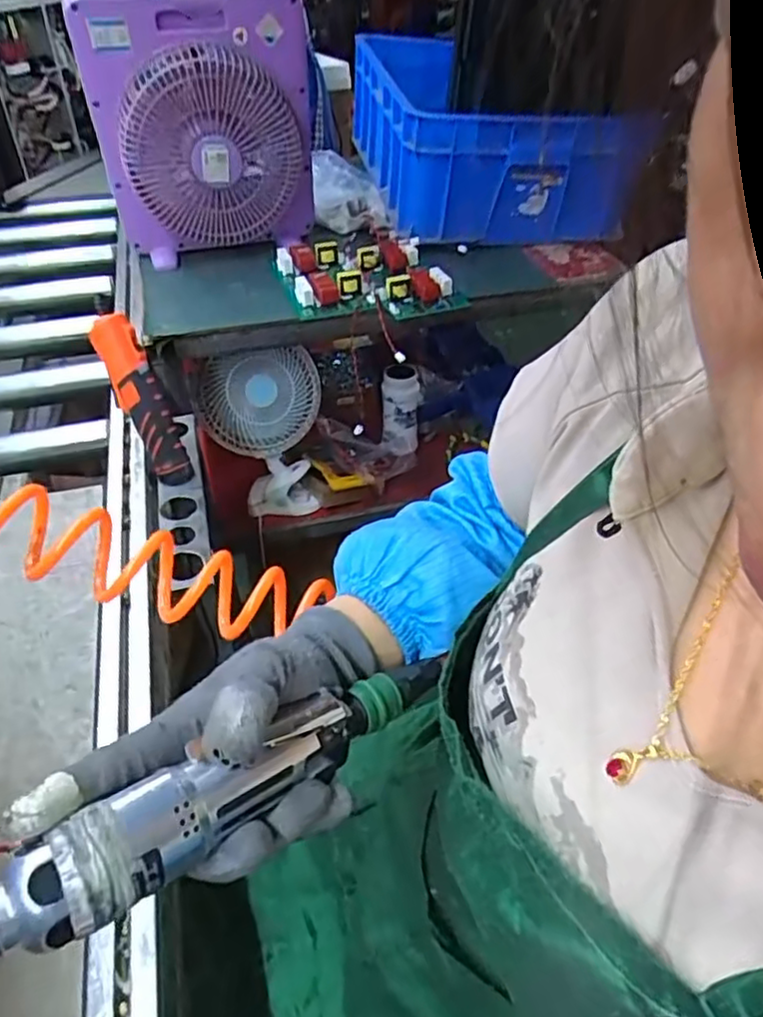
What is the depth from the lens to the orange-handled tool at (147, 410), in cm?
72.5
